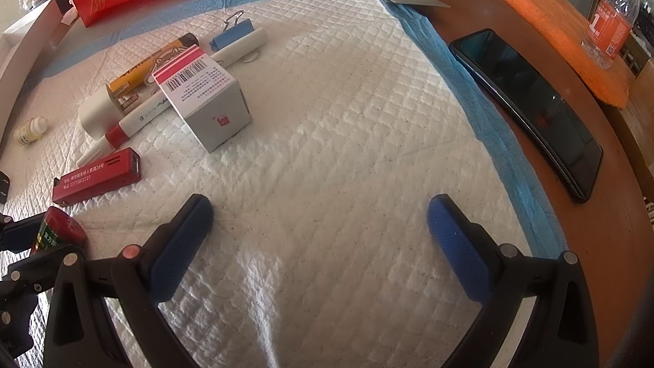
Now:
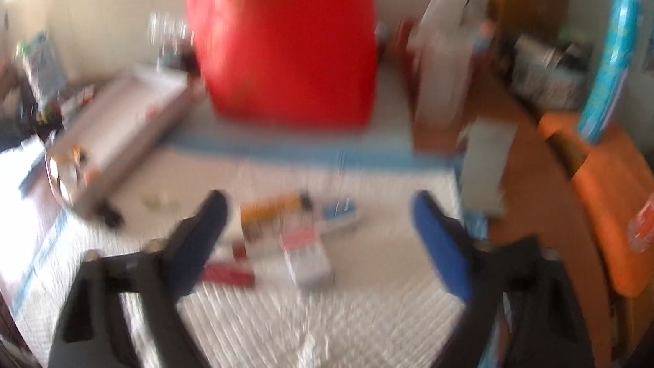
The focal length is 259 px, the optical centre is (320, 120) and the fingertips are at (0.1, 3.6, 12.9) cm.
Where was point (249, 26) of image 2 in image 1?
out of view
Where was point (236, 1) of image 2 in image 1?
out of view
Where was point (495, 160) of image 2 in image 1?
out of view
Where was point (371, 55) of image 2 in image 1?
out of view
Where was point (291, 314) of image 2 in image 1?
[201, 189]
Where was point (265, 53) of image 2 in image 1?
out of view
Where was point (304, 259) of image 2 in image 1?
[189, 82]
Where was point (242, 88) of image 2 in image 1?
out of view
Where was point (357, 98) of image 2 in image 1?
out of view
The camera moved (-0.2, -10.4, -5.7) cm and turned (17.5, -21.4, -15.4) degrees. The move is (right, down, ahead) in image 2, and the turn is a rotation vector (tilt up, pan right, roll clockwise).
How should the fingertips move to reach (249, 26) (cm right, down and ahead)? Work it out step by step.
Same point in image 1: out of view, so can't triangulate
Depth by eye: about 28.0 cm
Right of the camera: about -8.3 cm
Down from the camera: about -11.0 cm
From the fingertips = (right, down, depth) - fingertips = (-8.3, -11.0, 28.0) - (0.1, 3.6, 12.9) = (-8.4, -14.6, 15.1) cm
Would closing now pinch that exact spot? no
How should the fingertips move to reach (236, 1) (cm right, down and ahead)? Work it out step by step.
Same point in image 1: out of view, so can't triangulate
Depth by eye: about 26.2 cm
Right of the camera: about -9.6 cm
Down from the camera: about -13.6 cm
From the fingertips = (right, down, depth) - fingertips = (-9.6, -13.6, 26.2) - (0.1, 3.6, 12.9) = (-9.7, -17.2, 13.3) cm
Would closing now pinch that exact spot? no
